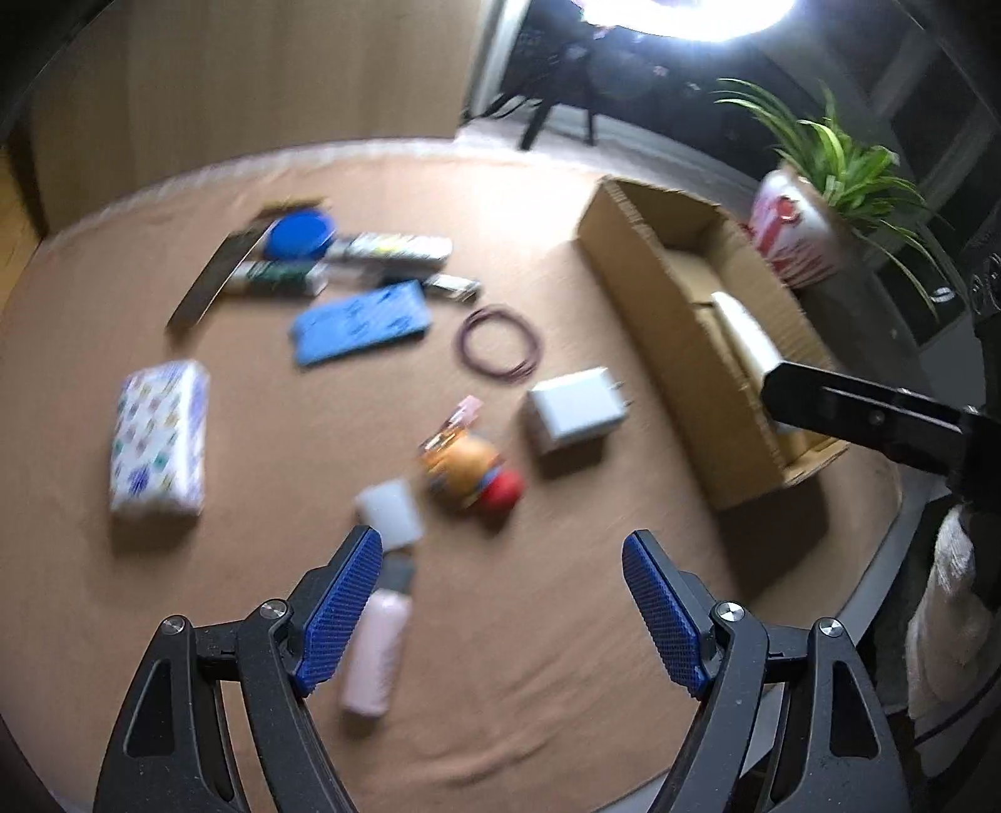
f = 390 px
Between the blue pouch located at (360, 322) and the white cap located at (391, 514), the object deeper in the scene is the blue pouch.
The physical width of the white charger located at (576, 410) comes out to 0.037 metres.
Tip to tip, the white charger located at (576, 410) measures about 0.058 metres.
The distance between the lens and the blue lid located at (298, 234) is 0.219 metres.
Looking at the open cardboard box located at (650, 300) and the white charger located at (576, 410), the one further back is the open cardboard box.
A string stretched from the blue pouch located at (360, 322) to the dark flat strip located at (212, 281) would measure 0.115 metres.
